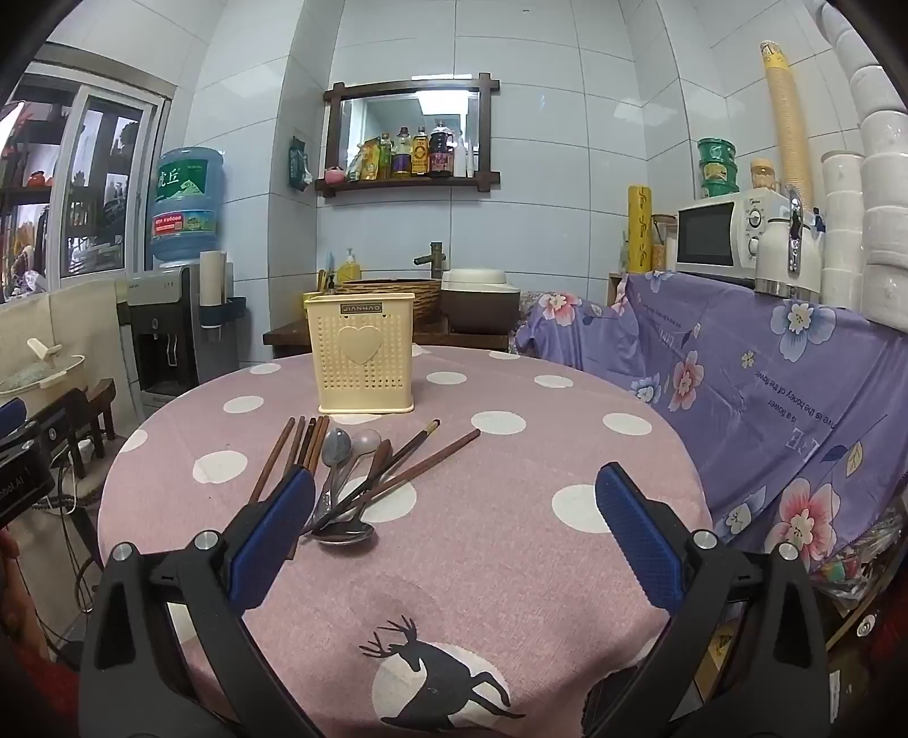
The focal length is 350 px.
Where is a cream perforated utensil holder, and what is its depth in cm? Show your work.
Pixel: (361, 336)
Edges: (312, 353), (411, 352)
Span in pixels = sqrt((411 - 312)^2 + (353 - 352)^2) = 99 px
True span ≈ 13.0 cm
Distance from the camera = focal length * true span / span in pixels = 350 * 13.0 / 99 = 46.0 cm
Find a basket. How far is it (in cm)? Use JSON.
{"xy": [427, 290], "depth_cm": 107.6}
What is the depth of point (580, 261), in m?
1.37
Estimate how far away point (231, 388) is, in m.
0.53
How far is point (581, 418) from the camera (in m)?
0.45
